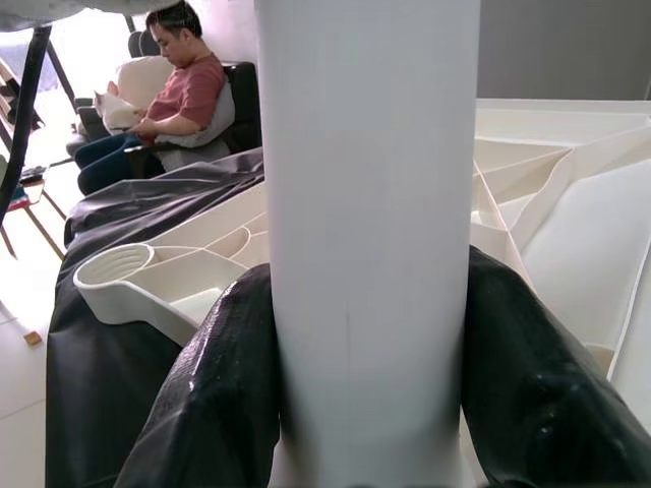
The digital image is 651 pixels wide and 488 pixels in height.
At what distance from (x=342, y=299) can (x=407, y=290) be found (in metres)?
0.010

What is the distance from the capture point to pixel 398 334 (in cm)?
6.5

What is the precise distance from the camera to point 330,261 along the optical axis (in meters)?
0.064

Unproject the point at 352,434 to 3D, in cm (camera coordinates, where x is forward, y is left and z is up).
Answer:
(7.0, -0.4, -3.3)

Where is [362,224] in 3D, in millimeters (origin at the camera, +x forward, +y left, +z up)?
(63, -6, 2)

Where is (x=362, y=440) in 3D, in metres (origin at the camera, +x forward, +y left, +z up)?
(0.070, -0.006, -0.034)

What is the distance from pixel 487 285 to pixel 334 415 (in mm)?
34

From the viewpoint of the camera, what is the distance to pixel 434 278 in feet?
0.219

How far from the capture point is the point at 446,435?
0.243 ft

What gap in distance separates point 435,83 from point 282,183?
1.11 inches

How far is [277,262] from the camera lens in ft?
0.233

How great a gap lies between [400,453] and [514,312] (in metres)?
0.031

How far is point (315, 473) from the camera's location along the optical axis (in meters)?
0.073

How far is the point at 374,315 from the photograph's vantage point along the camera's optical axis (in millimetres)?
65

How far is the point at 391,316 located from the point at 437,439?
0.027 meters

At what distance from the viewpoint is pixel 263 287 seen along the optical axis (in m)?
0.077

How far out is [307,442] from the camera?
0.240 ft

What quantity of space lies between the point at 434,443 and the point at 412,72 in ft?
0.206
